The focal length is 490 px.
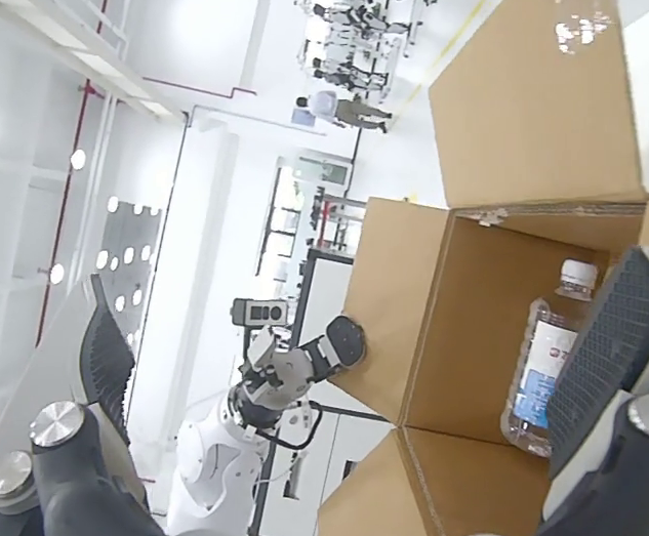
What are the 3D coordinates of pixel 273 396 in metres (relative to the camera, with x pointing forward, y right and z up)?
(0.529, -0.055, -0.138)

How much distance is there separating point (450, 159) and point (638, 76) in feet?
0.76

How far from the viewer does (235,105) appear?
20.656 feet

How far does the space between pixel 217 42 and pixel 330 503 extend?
649.8 cm

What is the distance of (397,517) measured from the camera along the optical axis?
0.39 m

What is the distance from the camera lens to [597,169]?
0.735 ft

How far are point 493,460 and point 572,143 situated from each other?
1.072 ft

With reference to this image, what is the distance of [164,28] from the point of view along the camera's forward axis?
6.05m

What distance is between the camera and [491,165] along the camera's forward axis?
0.34 m

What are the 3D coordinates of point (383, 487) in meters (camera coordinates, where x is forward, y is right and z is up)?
(0.439, 0.049, -0.191)

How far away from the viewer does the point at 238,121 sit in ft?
20.82

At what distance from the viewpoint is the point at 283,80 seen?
617.2cm

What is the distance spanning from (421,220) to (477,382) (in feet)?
0.55

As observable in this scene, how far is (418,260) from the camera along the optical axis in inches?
19.96

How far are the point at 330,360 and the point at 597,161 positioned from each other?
1.309 ft

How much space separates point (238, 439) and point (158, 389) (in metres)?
6.54

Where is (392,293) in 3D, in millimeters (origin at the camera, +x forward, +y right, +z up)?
(540, 70, -36)

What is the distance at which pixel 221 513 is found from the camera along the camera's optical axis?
619mm
